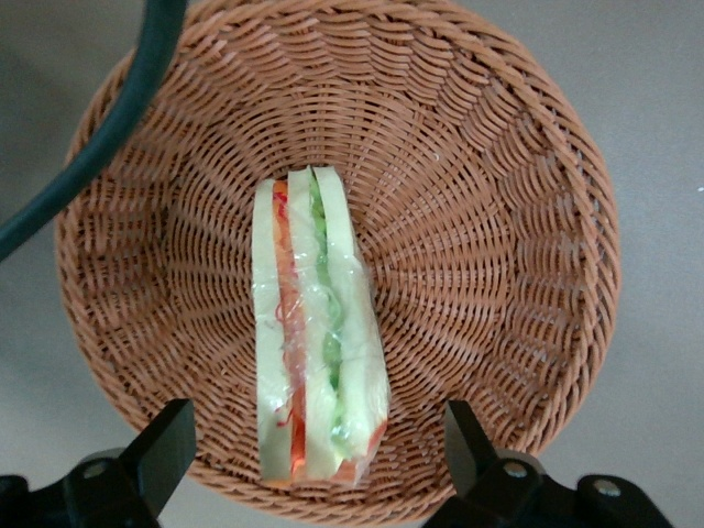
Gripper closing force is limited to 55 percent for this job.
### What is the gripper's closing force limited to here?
The closing force is limited to 55 percent.

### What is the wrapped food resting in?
A round wicker basket

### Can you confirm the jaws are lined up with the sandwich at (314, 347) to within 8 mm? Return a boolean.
False

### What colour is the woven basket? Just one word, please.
Brown

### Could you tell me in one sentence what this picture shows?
A wrapped sandwich lies in a round wicker basket on a grey surface, with black gripper fingers at the bottom and a dark green tube-like piece at the upper left.

